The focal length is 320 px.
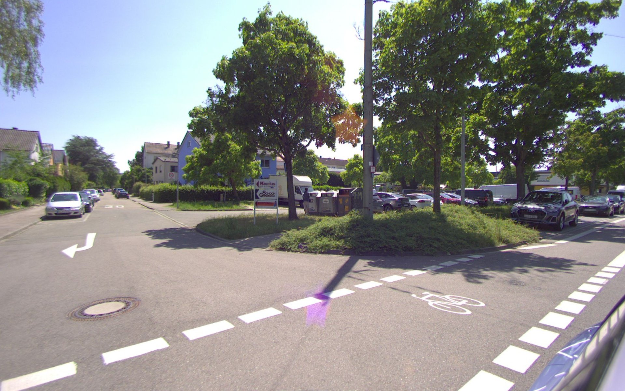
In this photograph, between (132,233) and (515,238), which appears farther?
(132,233)

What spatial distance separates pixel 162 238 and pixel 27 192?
71.9 ft

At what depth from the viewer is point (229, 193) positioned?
38726mm

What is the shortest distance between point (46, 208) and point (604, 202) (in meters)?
34.0

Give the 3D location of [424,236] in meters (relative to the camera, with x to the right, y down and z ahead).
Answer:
(3.15, 1.17, 8.75)

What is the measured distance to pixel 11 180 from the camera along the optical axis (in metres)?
26.6

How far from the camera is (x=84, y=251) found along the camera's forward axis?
8.46 metres

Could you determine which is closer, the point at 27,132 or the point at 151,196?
the point at 151,196

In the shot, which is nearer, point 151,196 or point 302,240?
point 302,240

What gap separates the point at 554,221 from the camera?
44.0ft

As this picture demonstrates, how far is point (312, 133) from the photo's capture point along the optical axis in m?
18.2

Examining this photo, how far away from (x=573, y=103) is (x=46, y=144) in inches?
3207

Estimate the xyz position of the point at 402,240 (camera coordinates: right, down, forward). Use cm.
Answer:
(245, 122, 836)

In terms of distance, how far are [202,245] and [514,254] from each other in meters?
8.30

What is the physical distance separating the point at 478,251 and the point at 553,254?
1.71 m

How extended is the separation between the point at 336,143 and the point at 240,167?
1315cm

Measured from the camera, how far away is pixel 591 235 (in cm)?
1193

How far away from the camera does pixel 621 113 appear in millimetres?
30625

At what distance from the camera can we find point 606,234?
12174mm

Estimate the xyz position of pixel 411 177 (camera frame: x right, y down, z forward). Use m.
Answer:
(16.16, -2.17, 50.54)

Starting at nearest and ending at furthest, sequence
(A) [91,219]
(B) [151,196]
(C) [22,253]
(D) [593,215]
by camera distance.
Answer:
(C) [22,253]
(A) [91,219]
(D) [593,215]
(B) [151,196]

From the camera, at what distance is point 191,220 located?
56.3ft

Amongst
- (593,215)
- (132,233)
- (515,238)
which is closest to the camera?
(515,238)
